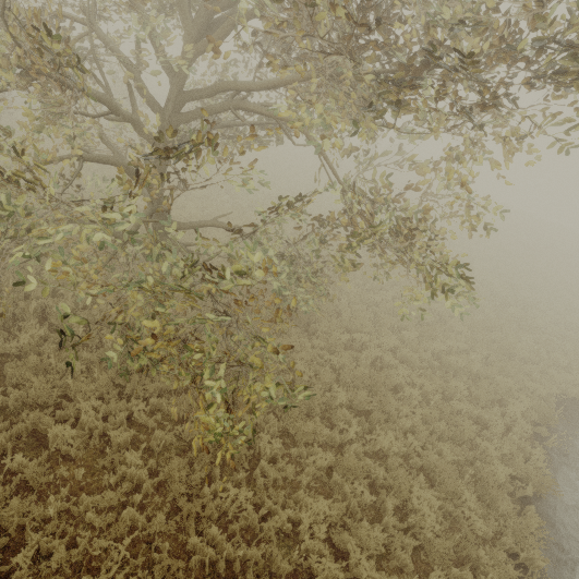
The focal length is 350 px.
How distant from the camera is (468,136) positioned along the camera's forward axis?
3954 mm

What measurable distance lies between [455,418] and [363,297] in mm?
4943

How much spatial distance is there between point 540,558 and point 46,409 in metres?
9.53

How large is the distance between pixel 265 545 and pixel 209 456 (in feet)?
5.40

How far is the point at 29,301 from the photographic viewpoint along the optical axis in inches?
294

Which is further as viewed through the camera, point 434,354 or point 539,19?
point 434,354

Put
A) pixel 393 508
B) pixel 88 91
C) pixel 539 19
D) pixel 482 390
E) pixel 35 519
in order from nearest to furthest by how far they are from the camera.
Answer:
pixel 539 19, pixel 88 91, pixel 35 519, pixel 393 508, pixel 482 390

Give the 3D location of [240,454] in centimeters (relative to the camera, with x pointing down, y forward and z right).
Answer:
(309, 676, -95)

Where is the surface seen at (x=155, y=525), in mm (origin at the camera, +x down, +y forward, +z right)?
(3662, 5572, -2116)

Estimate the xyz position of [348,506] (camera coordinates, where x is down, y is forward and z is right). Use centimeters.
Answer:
(412, 699, 110)

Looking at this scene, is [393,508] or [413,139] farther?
[393,508]

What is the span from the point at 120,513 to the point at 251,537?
2165 mm

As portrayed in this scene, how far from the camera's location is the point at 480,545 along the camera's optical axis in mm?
6941

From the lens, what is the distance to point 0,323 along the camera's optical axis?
7324 mm

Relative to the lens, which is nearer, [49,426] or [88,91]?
[88,91]

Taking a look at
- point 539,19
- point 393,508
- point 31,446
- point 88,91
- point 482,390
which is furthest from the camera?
point 482,390

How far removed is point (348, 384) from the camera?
9.37 meters

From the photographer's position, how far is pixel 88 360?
744cm

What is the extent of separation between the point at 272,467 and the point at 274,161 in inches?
912

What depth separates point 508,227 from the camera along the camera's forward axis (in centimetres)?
3145

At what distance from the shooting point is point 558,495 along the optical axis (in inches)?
362

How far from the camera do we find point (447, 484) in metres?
7.68

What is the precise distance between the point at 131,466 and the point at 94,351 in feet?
8.90
